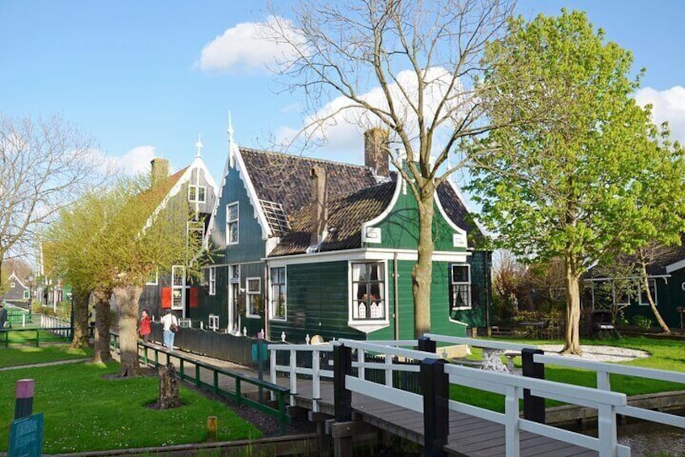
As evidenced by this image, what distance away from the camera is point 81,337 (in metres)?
24.3

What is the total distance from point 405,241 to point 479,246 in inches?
171

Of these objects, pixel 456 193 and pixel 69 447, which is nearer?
pixel 69 447

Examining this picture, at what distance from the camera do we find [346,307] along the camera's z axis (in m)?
17.0

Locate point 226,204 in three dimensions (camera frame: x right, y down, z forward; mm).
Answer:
(-4904, -1025, 24062)

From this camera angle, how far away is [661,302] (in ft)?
88.4

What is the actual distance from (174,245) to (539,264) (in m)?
13.4

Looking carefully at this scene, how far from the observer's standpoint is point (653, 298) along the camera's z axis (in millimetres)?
27438

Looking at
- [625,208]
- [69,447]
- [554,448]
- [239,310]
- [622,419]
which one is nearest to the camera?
[554,448]

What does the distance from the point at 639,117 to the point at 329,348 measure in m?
13.7

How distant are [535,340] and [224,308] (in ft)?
41.8

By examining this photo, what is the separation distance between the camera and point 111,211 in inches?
703

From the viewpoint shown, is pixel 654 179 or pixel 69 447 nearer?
pixel 69 447

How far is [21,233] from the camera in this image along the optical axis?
2622cm

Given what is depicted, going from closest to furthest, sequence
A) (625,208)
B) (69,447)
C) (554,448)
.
1. (554,448)
2. (69,447)
3. (625,208)

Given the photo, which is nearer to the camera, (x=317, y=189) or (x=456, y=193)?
(x=317, y=189)

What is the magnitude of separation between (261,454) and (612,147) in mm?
13578

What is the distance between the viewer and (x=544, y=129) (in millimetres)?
15969

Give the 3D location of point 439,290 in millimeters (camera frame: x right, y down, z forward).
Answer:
(3225, 2061, 18844)

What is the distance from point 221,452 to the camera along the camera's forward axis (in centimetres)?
922

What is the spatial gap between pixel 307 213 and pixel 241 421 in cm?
1108

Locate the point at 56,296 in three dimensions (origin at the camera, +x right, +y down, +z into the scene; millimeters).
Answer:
(-28617, 6800, 57000)

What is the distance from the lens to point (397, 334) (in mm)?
17094
